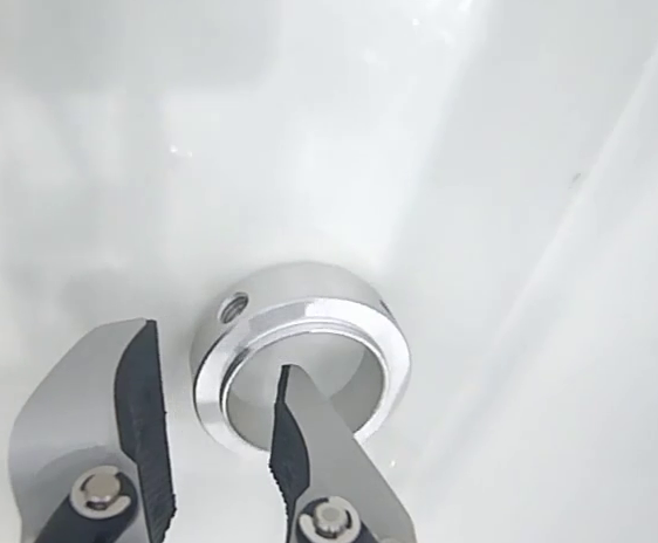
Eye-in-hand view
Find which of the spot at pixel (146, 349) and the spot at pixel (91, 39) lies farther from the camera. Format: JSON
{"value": "spot at pixel (146, 349)"}
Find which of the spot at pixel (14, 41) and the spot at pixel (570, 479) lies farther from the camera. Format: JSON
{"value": "spot at pixel (570, 479)"}
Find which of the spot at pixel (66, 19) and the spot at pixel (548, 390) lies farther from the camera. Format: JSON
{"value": "spot at pixel (548, 390)"}
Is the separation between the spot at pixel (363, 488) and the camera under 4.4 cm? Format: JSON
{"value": false}
